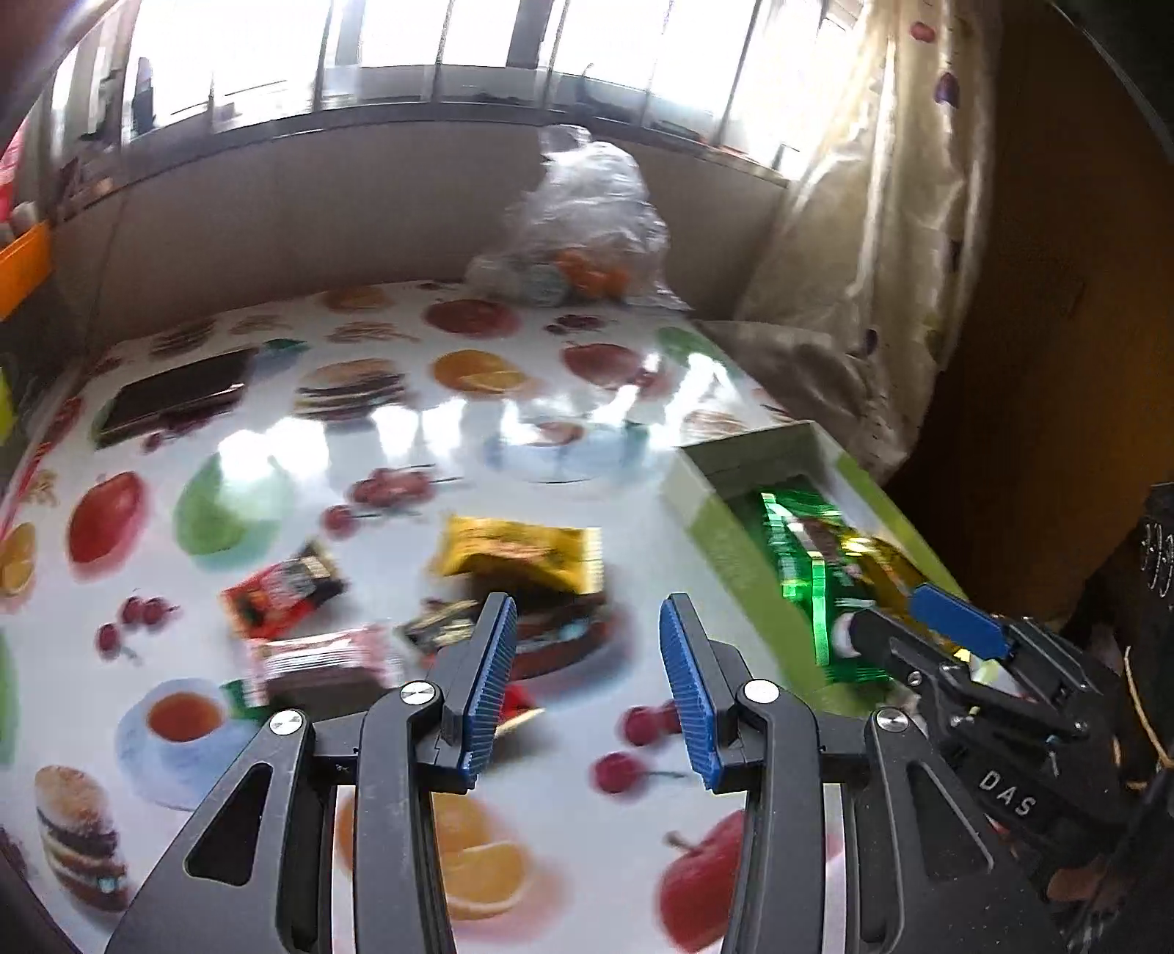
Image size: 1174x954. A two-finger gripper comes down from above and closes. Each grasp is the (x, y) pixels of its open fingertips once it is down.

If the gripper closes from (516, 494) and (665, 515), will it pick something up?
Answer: No

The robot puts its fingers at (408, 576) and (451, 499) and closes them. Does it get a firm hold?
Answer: No

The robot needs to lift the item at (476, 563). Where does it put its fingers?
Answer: [[501, 603], [526, 518]]

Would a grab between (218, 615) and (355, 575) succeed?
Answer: Yes

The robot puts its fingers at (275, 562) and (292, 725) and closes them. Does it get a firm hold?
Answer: Yes

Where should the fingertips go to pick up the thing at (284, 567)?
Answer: [[301, 545], [318, 705]]

